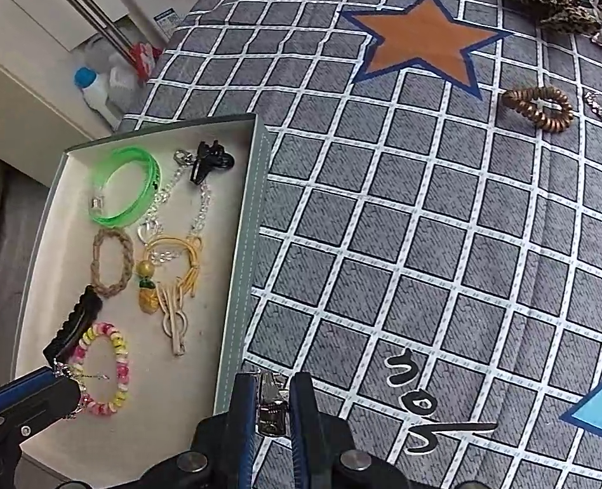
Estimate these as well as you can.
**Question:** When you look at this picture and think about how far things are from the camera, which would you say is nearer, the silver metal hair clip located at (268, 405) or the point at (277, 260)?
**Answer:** The silver metal hair clip located at (268, 405), by the look of it.

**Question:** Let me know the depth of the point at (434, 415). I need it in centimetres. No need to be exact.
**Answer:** About 21 centimetres.

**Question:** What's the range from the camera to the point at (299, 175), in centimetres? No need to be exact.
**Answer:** That's 29 centimetres.

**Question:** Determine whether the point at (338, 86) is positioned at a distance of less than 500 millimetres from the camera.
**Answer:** Yes.

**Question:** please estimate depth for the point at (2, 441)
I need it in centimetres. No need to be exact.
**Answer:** Somewhere near 10 centimetres.

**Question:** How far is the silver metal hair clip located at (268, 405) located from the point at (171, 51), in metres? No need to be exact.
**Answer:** Just about 0.39 metres.

